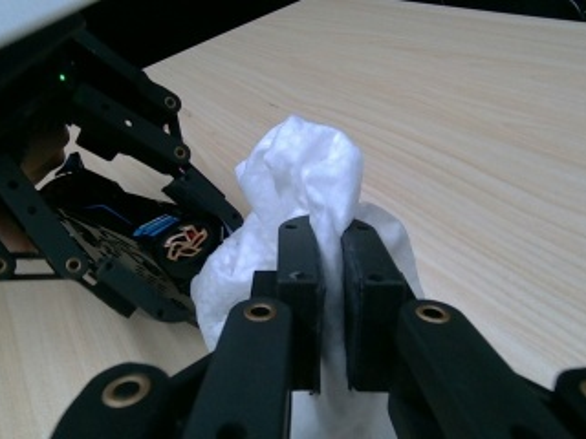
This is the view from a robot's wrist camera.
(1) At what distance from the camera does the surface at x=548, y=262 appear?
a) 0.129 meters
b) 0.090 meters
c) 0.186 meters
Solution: c)
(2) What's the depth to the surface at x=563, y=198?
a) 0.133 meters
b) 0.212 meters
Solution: b)
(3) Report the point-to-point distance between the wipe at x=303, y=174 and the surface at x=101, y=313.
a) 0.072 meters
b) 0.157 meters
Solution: b)
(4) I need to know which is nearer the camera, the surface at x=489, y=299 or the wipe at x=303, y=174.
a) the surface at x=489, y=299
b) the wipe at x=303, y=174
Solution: b)
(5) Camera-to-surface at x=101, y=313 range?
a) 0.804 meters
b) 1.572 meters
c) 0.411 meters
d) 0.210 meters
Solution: d)
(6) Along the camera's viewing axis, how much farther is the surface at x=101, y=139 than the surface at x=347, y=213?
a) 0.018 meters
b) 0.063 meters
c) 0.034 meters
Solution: b)
